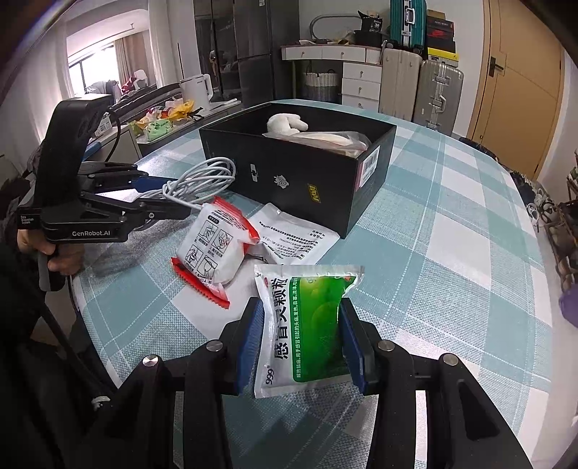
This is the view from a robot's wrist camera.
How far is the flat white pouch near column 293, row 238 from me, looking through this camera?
Roughly 0.176 m from the viewpoint.
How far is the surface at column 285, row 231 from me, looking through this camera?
Roughly 0.182 m from the viewpoint.
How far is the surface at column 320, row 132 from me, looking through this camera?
Roughly 0.162 m from the viewpoint.
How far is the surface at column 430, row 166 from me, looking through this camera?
Roughly 0.281 m from the viewpoint.
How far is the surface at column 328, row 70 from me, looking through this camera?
Roughly 1.669 m from the viewpoint.
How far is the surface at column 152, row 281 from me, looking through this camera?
Roughly 0.156 m from the viewpoint.
